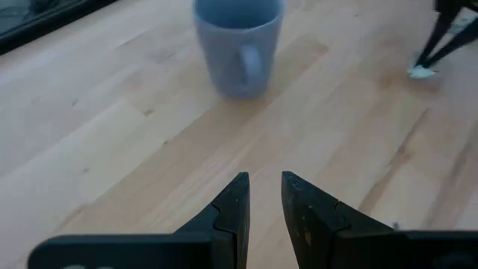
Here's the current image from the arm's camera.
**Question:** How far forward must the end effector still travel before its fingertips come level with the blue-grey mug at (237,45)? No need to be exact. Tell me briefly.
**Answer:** Still 134 millimetres.

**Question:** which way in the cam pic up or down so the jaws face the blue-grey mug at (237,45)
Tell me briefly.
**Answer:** Up, in the image.

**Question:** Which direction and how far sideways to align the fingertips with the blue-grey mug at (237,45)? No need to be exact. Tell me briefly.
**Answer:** Maybe 13 millimetres to the left.

